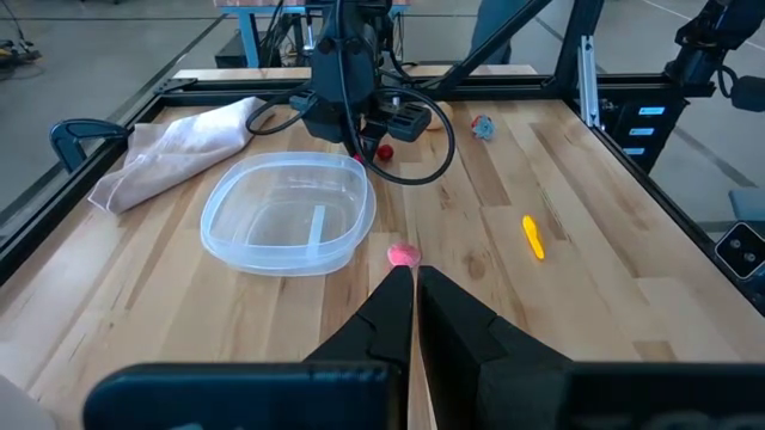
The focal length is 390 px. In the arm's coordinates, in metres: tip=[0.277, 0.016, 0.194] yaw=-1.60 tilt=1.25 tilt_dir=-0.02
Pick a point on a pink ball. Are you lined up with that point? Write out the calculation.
Pink ball: at (404, 256)
Spot straight below the gripper: below the image
Offset right in the image ≈ 0.007 m
Offset up in the image ≈ 0.218 m
Image right, in the arm's axes = (cos(yaw), sin(yaw)) = (cos(-1.60), sin(-1.60)) = (-0.029, -1.000)
Image up, in the arm's axes = (-sin(yaw), cos(yaw)) = (1.000, -0.029)
Move = offset right × image right + offset up × image up = 0.007 × (-0.029, -1.000) + 0.218 × (1.000, -0.029) = (0.218, -0.013) m
Goal = tip + move = (0.277, 0.016) + (0.218, -0.013) = (0.495, 0.003) m
Distance to move = √(0.218² + (-0.013)²) = 0.218 m
Lined up (within 0.02 m)? 0.218 ≥ 0.02, so no
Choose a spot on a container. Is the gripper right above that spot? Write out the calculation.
Container: at (288, 214)
Spot straight below the gripper: below the image
Offset right in the image ≈ -0.130 m
Offset up in the image ≈ 0.292 m
Image right, in the arm's axes = (cos(yaw), sin(yaw)) = (cos(-1.60), sin(-1.60)) = (-0.029, -1.000)
Image up, in the arm's axes = (-sin(yaw), cos(yaw)) = (1.000, -0.029)
Move = offset right × image right + offset up × image up = -0.130 × (-0.029, -1.000) + 0.292 × (1.000, -0.029) = (0.296, 0.122) m
Goal = tip + move = (0.277, 0.016) + (0.296, 0.122) = (0.573, 0.138) m
Distance to move = √(0.296² + 0.122²) = 0.320 m
Lined up (within 0.02 m)? 0.320 ≥ 0.02, so no
